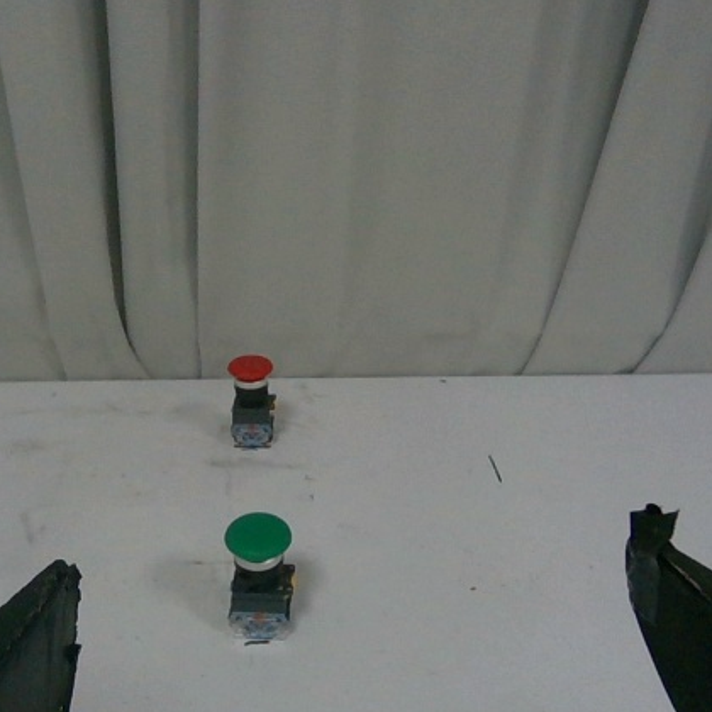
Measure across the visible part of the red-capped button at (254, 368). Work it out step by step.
Real span ≈ 3.7 cm
Opposite edges: (228, 368), (272, 368)
Apparent span = 272 − 228 = 44 px
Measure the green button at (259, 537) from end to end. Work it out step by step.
Real span ≈ 3.7 cm
Opposite edges: (226, 537), (290, 537)
Apparent span = 290 − 226 = 64 px
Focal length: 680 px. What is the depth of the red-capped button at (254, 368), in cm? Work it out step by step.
Depth = focal length × real span / apparent span = 680 × 3.7 / 44 = 57.2 cm
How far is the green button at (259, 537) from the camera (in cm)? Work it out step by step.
Depth = focal length × real span / apparent span = 680 × 3.7 / 64 = 39.3 cm
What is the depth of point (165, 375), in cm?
70.5
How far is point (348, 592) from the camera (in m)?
0.45
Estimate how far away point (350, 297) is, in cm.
64.2
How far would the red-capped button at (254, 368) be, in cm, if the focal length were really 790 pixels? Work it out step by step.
Depth = focal length × real span / apparent span = 790 × 3.7 / 44 = 66.4 cm
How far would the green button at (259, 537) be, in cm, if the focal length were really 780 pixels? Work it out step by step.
Depth = focal length × real span / apparent span = 780 × 3.7 / 64 = 45.1 cm
